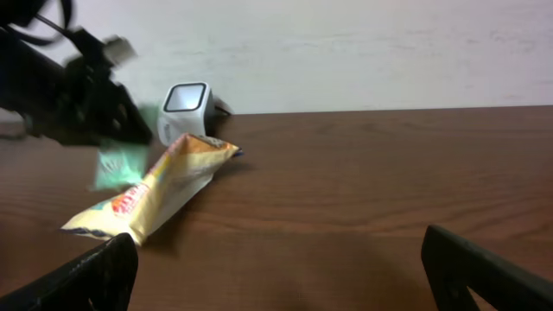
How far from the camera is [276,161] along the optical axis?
45.4cm

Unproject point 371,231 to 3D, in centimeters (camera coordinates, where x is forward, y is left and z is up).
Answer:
(31.2, -10.9, -8.6)

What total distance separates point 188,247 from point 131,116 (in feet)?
0.53

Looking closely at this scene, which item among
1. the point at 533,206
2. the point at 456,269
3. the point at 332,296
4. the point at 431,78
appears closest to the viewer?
the point at 456,269

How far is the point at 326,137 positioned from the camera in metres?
0.51

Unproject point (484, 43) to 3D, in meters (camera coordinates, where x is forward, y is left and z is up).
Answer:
(0.510, -0.387, 0.203)

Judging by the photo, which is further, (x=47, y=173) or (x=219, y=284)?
(x=47, y=173)

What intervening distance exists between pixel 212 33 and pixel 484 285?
58.3cm

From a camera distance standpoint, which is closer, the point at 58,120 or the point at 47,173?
the point at 58,120

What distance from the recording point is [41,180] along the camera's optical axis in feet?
1.53

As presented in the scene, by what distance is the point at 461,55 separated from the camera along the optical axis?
524mm

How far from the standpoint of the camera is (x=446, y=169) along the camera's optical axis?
0.39 meters

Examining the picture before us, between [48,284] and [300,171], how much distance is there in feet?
1.22

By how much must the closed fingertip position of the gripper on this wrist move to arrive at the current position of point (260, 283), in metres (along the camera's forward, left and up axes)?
(0.174, 0.013, -0.090)

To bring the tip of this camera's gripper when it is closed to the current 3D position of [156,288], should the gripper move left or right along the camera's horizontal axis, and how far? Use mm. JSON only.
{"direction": "left", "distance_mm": 115}

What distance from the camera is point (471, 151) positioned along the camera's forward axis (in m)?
0.43

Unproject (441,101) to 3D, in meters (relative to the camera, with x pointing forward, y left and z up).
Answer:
(0.572, -0.344, 0.108)

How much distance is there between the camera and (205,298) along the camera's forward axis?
261 millimetres

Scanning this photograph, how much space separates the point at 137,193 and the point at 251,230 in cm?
13.1

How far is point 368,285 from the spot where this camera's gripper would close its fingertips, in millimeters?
204

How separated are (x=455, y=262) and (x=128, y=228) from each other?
26.3 cm

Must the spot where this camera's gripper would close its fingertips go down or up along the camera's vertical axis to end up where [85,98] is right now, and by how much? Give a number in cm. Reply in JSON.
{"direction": "up", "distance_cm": 8.7}

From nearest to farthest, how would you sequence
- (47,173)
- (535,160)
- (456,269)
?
1. (456,269)
2. (535,160)
3. (47,173)

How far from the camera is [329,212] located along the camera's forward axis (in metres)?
0.34

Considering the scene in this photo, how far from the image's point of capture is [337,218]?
334mm

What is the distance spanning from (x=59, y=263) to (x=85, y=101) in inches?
7.46

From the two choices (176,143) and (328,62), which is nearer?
(176,143)
